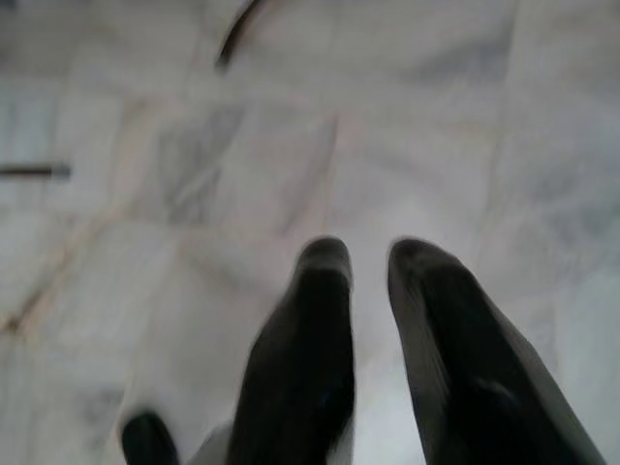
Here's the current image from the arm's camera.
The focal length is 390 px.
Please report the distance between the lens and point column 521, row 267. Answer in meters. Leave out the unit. 0.624
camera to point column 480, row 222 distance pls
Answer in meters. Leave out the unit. 0.656
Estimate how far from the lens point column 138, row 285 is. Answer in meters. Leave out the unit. 0.730
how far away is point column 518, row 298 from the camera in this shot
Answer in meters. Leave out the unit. 0.613
